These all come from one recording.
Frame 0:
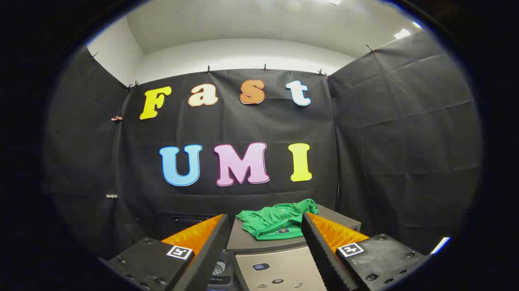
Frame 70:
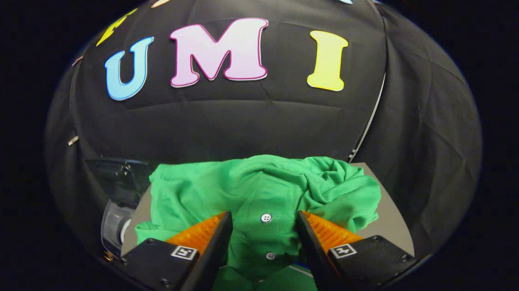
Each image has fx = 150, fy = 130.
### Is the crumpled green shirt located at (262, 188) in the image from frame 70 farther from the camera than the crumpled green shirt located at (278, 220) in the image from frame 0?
no

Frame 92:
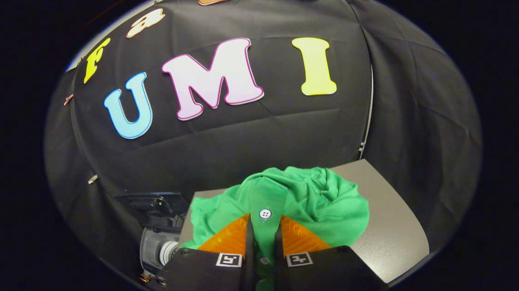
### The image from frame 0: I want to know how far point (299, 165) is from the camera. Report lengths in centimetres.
100.7 centimetres

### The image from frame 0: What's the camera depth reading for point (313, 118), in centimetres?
111.9 centimetres

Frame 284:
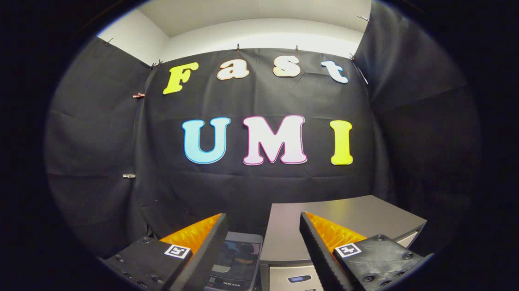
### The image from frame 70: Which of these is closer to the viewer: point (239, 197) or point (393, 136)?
point (239, 197)

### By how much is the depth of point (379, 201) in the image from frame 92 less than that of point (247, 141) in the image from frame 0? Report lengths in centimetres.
85.2 centimetres

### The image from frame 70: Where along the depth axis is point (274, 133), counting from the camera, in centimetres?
60.7 centimetres

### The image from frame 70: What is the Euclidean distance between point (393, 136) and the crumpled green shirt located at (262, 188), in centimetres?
62.3 centimetres

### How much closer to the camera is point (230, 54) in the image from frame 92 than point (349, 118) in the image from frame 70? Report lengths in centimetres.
10.5 centimetres

